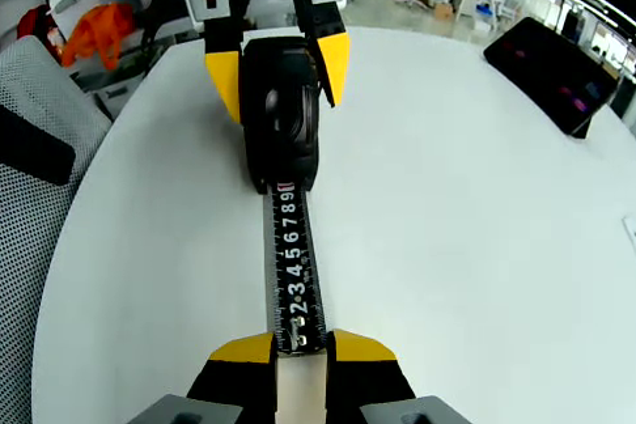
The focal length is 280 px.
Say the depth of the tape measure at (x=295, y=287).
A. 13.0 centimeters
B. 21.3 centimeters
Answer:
A
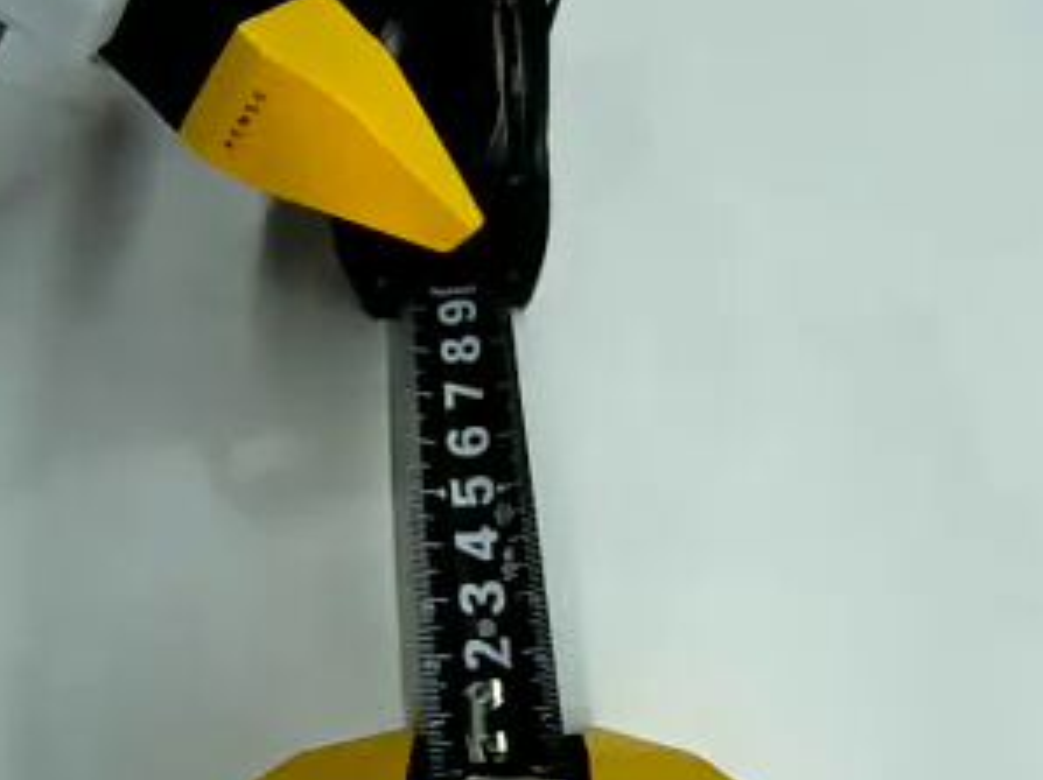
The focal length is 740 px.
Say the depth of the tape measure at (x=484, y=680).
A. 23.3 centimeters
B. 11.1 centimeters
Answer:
B
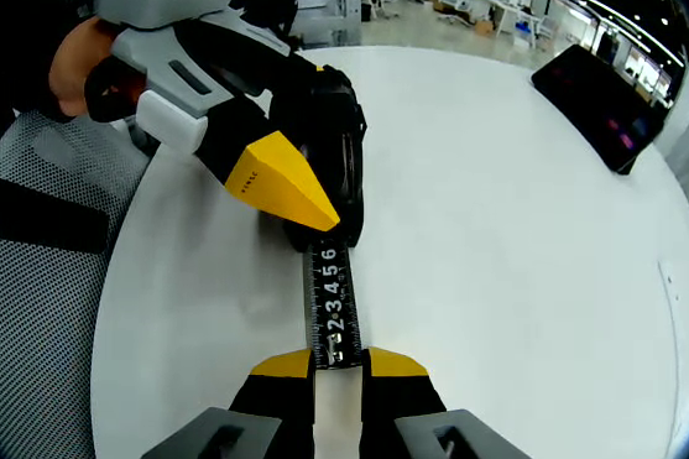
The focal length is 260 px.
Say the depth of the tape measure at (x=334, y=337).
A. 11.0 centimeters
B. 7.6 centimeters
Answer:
A
